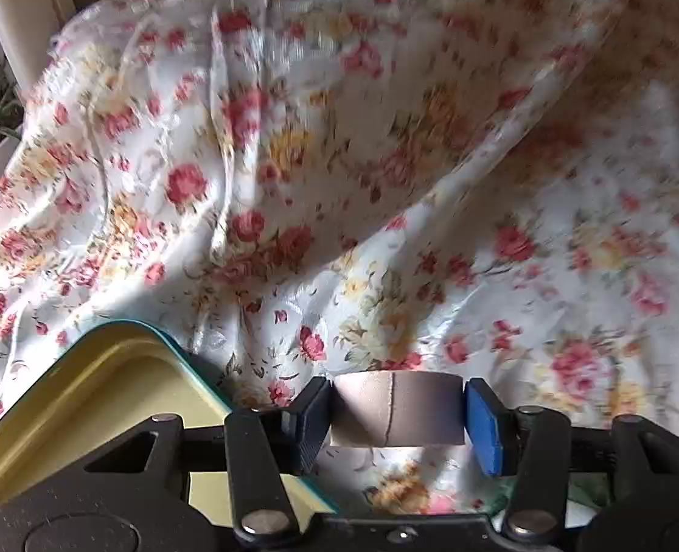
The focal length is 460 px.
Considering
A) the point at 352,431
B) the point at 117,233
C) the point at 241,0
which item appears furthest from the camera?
the point at 117,233

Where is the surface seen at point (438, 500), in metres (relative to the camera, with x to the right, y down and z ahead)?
(0.042, 0.100, 0.180)

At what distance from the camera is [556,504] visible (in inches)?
2.32

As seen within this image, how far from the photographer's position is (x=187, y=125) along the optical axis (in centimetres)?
21.8

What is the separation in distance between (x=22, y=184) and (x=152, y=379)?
0.618 ft

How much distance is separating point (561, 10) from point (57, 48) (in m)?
0.383

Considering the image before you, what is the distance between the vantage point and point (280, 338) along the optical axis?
223 millimetres

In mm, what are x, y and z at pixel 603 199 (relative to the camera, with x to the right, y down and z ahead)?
(156, -47, 234)

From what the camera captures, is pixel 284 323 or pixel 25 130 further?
pixel 25 130

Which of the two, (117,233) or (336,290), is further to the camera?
(117,233)

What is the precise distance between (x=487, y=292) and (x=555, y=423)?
134 mm

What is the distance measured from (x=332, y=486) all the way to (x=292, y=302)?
0.091m

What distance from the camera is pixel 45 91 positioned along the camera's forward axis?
247 millimetres

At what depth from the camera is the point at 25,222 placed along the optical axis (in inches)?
10.68

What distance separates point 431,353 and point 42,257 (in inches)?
10.83

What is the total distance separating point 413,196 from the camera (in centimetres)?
24.0

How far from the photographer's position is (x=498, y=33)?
0.254 m

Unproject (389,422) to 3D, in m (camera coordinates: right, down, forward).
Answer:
(0.014, 0.042, 0.126)

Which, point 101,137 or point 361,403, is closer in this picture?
point 361,403

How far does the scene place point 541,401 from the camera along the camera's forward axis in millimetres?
191

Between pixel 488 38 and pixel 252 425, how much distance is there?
26.2 centimetres

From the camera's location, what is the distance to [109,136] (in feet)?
0.799

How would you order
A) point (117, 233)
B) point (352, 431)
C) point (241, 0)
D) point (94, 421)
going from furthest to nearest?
1. point (117, 233)
2. point (241, 0)
3. point (94, 421)
4. point (352, 431)
